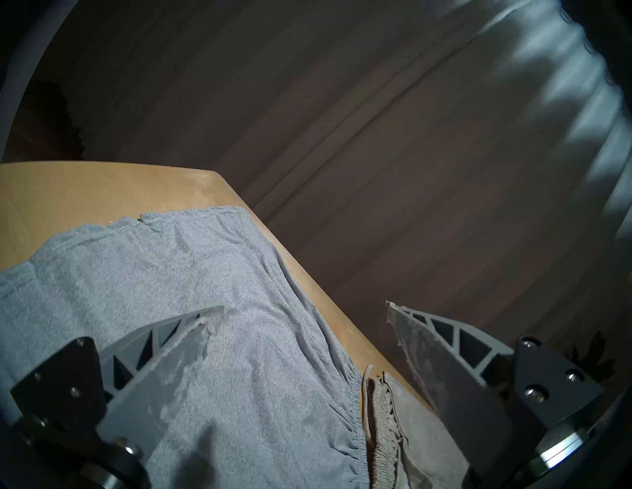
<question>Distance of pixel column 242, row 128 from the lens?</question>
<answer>1035 mm</answer>
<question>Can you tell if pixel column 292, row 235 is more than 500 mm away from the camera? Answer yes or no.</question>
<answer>Yes</answer>
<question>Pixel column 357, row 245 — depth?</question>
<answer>1073 mm</answer>
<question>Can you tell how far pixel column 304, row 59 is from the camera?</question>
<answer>941 mm</answer>
